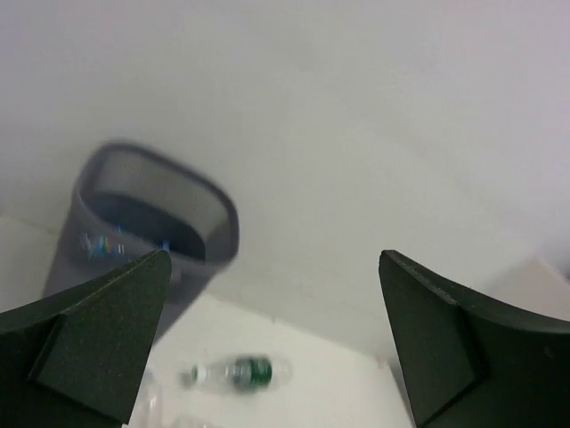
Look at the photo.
**Question:** Which is farther out, the surface at x=232, y=251 or the surface at x=203, y=397?
**Answer:** surface at x=203, y=397

**Question:** Between the surface at x=85, y=106 and the surface at x=232, y=251, how far is it? (Unit: mm)
**Answer:** 359

**Question:** How far away from the viewer does the surface at x=101, y=353 sit? (Unit: mm)
**Answer:** 96

**Question:** Which one is less deep in the scene, the surface at x=419, y=46 or the surface at x=315, y=379?
**Answer:** surface at x=419, y=46

**Question:** is the surface at x=85, y=106 further away than 1000 millimetres from cam
Reply YES or NO.
**Answer:** NO

**Question:** Could you estimate how far the surface at x=183, y=51 is from the camera? (Unit: mm)
**Answer:** 548

